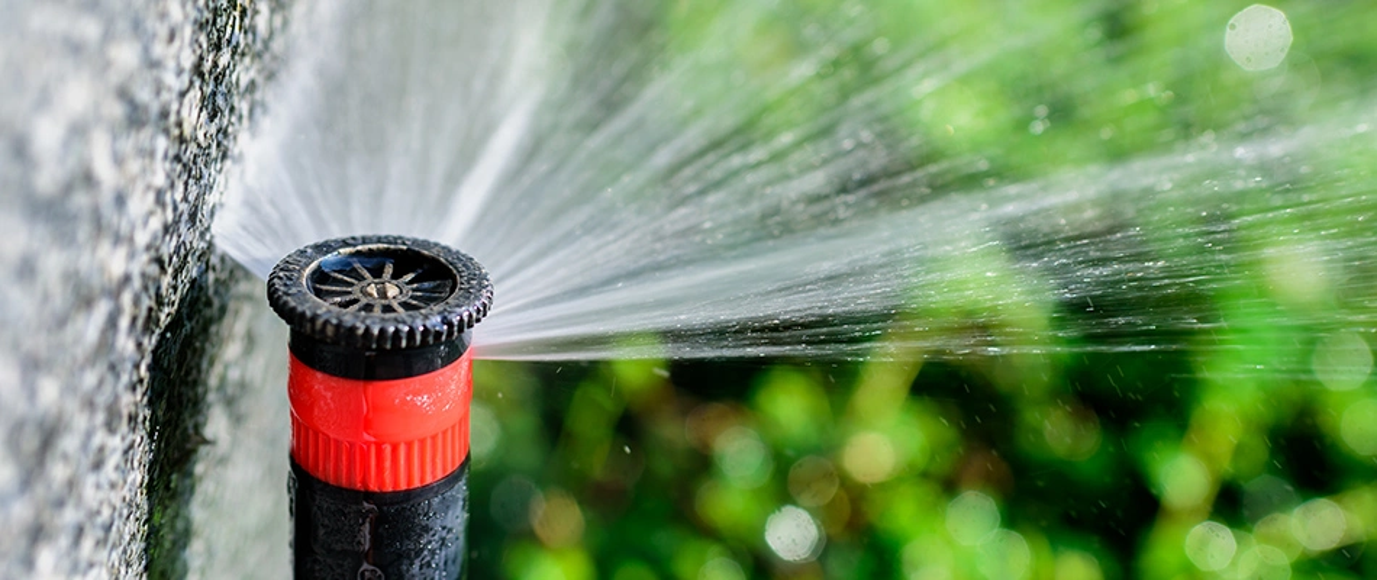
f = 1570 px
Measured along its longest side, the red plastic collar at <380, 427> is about 0.023 meters.
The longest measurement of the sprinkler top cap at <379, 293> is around 0.029 meters.
